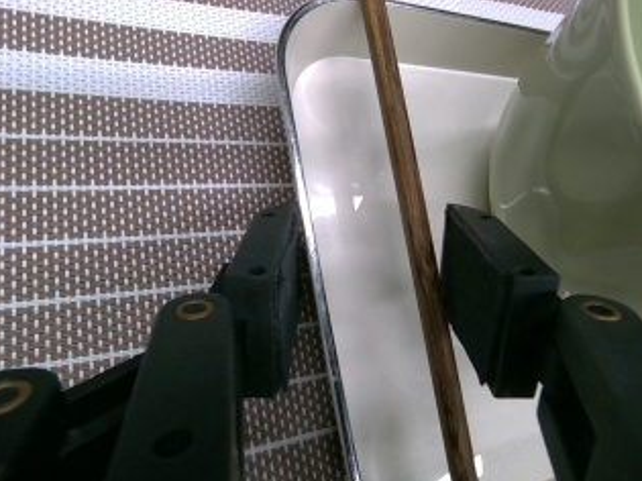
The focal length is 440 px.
Query: Compared with the spot at pixel column 25, row 204, is the spot at pixel column 192, row 35 farther from the camera?
Result: Yep.
Query: Compared with the spot at pixel column 431, row 208, is the spot at pixel column 526, row 353 farther from the camera?
Result: Nope.
Query: Compared with the spot at pixel column 514, row 243, is the spot at pixel column 410, row 58 farther from the camera?
Result: Yep.
Query: Camera-to-spot at pixel column 359, row 49 range? Round it.
Result: ~14 cm.
Query: Can you estimate how far the spot at pixel column 359, row 49 is from the spot at pixel column 431, row 208? Round it.
Result: ~6 cm.
